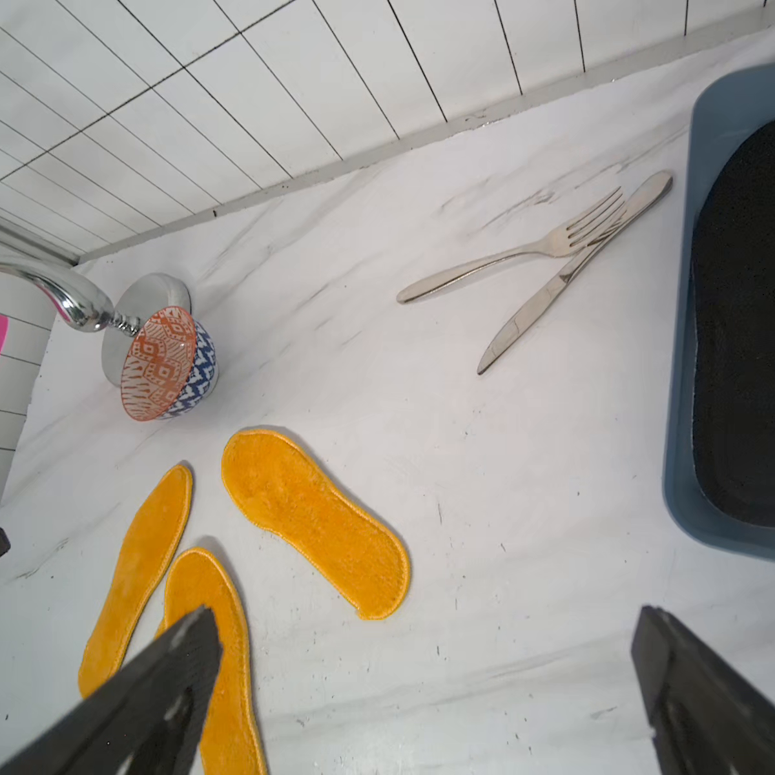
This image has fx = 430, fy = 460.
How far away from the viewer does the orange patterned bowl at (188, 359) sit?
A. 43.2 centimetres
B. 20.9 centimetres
A
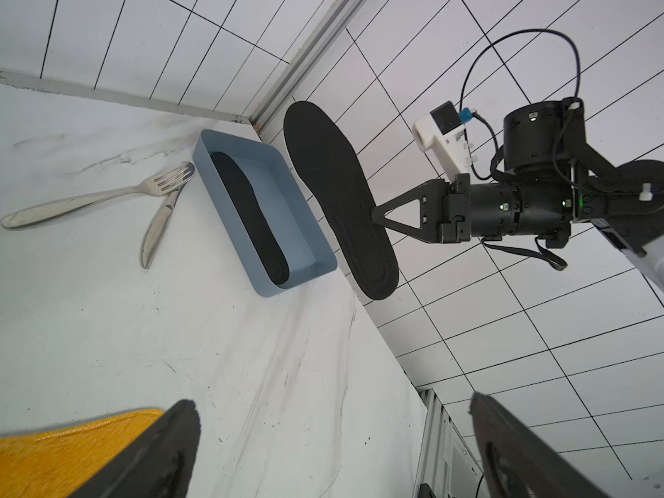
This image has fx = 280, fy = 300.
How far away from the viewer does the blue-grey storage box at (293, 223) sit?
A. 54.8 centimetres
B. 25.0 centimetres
A
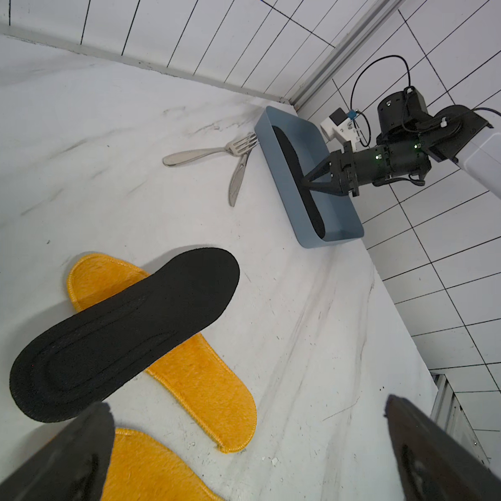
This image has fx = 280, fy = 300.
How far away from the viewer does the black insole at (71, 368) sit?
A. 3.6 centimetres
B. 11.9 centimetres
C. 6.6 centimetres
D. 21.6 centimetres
D
